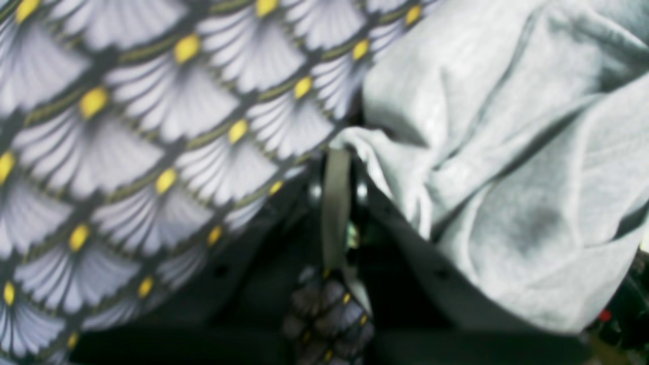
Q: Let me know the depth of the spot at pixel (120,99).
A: I'd say 74 mm.
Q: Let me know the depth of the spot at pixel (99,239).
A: I'd say 84 mm.
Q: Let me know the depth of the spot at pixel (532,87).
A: I'd say 133 mm.
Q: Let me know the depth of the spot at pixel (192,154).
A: I'd say 87 mm.
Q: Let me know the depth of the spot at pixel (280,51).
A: I'd say 88 mm.
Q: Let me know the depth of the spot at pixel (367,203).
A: I'd say 88 mm.
